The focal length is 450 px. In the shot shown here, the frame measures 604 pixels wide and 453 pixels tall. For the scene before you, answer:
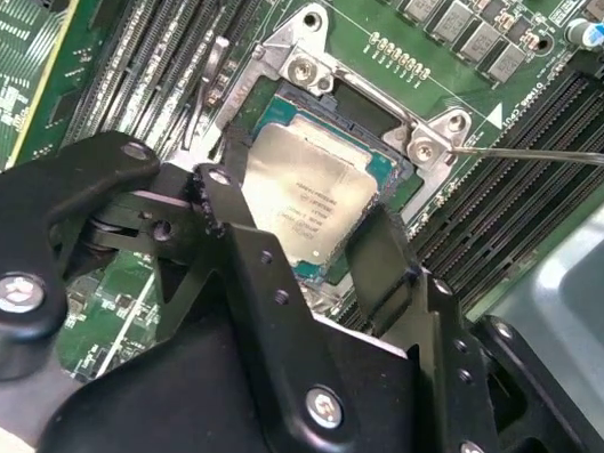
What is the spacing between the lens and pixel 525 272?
0.579 ft

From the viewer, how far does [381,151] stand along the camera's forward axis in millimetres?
147

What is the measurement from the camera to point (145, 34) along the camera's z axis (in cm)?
13.1

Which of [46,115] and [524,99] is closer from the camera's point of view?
[46,115]

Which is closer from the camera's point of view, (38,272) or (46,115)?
(38,272)

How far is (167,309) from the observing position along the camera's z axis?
0.344 feet

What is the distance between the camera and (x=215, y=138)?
0.148 meters

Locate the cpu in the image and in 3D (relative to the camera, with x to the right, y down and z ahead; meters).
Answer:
(308, 187), at (0.002, -0.013, 0.148)

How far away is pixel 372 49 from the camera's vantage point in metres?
0.137

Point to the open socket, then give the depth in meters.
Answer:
[306,62], 0.134 meters

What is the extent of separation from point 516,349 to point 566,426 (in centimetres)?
2.1

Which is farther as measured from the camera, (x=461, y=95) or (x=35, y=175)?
(x=461, y=95)

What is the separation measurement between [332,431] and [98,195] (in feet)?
0.200

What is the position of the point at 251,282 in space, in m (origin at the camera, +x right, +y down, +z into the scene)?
(-0.009, 0.010, 0.079)

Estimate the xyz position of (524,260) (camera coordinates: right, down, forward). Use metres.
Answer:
(0.083, 0.013, 0.174)

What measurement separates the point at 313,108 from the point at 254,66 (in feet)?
0.074

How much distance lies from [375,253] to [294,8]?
0.078 metres

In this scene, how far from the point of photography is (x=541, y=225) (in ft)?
0.545

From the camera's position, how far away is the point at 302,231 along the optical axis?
0.156 metres
